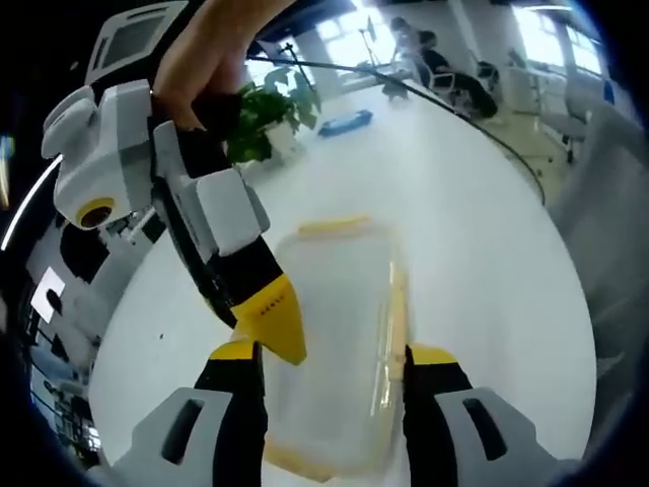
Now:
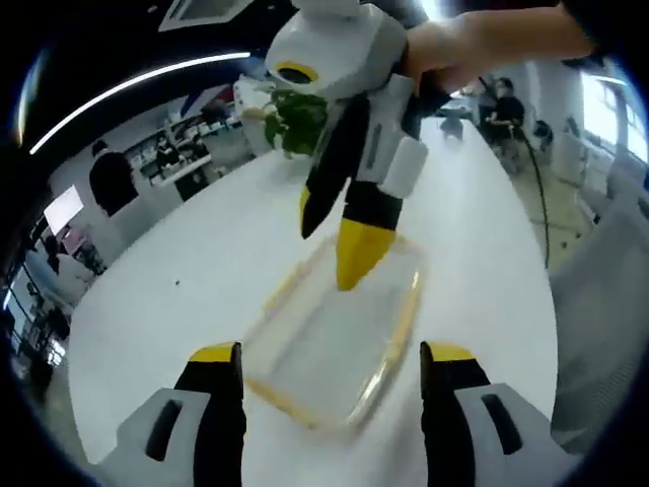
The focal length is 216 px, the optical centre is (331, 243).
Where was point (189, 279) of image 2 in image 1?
[170, 330]
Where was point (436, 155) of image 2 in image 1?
[385, 122]
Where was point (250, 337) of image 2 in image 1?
hidden
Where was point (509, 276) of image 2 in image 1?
[502, 228]
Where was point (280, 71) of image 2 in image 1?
moved
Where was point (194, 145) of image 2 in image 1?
hidden
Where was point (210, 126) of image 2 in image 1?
hidden
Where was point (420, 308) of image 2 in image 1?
[412, 298]
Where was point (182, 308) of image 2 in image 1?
[172, 363]
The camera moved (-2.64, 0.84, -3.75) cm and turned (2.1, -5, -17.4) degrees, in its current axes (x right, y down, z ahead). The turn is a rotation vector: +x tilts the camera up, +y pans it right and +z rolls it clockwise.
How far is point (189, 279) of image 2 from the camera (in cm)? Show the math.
Match in image 1: (170, 330)
Lens distortion: too large to triangulate
Depth by eye ≈ 34.1 cm
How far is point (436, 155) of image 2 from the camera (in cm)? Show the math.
Match in image 1: (385, 122)
Lens distortion: too large to triangulate
Depth by eye ≈ 59.3 cm
